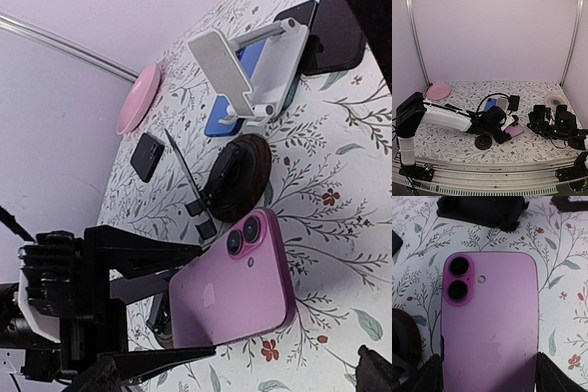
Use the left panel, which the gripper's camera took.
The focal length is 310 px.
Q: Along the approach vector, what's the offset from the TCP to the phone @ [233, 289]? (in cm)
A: Ignoring sideways offset, the phone @ [233, 289] is ahead of the fingertips along the gripper's pointing direction by 8.5 cm.
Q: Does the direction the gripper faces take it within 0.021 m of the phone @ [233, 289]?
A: No.
